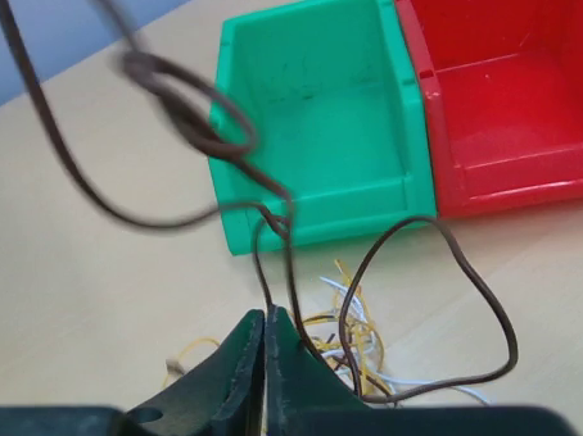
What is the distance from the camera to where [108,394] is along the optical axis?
0.291 m

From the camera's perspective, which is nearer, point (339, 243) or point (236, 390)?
point (236, 390)

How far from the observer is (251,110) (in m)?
0.377

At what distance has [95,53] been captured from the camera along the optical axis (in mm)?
635

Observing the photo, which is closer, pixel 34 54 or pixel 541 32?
pixel 541 32

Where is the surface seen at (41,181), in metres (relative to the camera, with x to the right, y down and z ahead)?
(-0.227, -0.033, 0.459)

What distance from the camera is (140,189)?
1.353ft

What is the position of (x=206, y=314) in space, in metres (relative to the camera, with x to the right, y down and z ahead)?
(-0.053, 0.060, 0.312)

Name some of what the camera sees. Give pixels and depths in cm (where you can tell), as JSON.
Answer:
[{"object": "red bin", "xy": [551, 150], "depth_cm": 26.7}, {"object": "brown strand", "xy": [487, 293]}]

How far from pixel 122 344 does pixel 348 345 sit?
0.473 ft

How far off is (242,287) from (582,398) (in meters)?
0.192

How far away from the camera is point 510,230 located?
0.966ft

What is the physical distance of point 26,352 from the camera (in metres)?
0.330

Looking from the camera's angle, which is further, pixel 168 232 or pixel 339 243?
pixel 168 232

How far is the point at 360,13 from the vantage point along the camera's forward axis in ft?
1.201

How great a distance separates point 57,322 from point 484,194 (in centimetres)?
28.5

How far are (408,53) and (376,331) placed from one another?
0.160 meters

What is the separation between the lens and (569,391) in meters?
0.228
